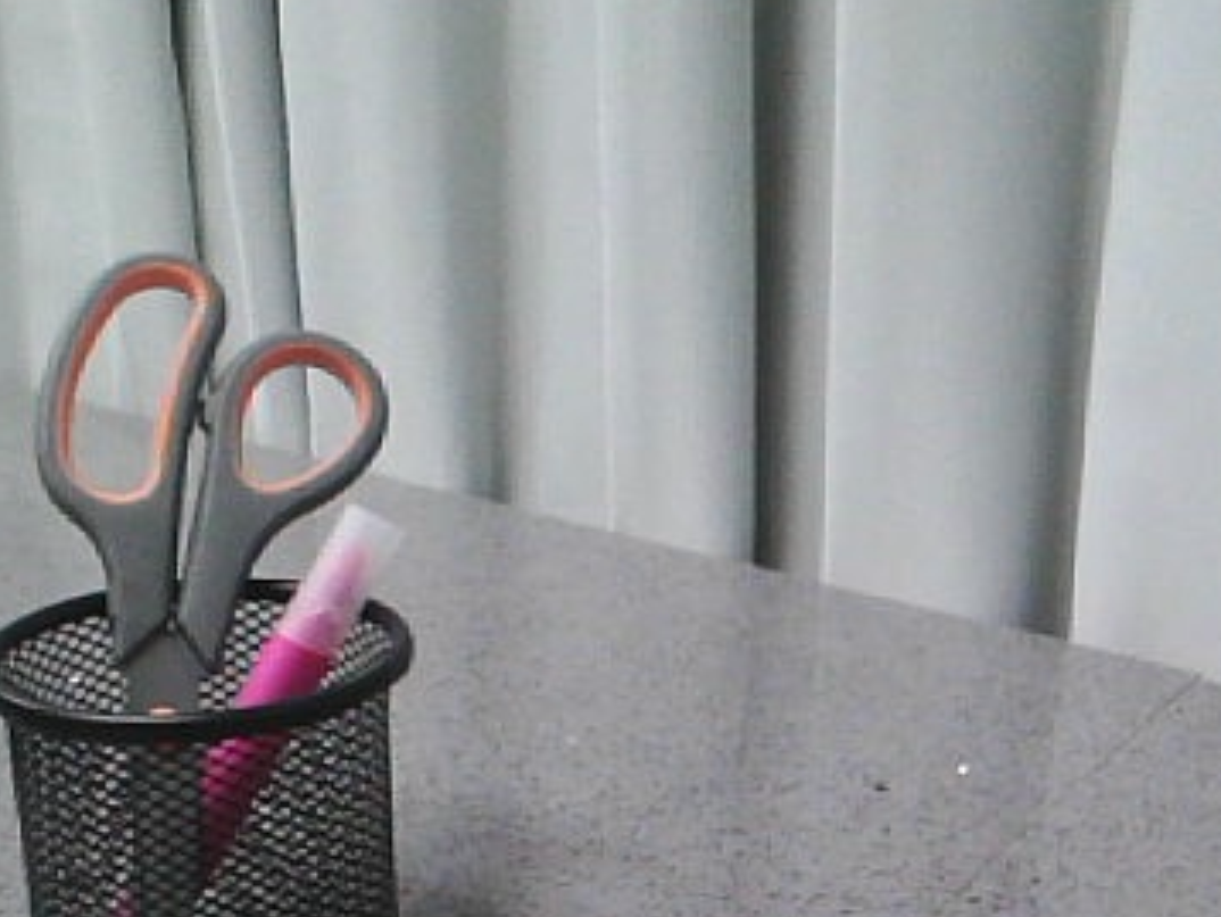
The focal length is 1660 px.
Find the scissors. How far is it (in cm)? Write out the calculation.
Pixel: (172, 598)
Edge pixels: (45, 386), (263, 543)
Size in pixels = sqrt((263 - 45)**2 + (543 - 386)**2) = 269 px
Actual size ~ 6.2 cm
Depth = focal length * actual size / size in pixels = 1660 * 6.2 / 269 = 38.3 cm
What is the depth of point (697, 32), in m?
0.688
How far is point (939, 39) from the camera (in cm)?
64.3
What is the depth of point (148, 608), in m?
0.390
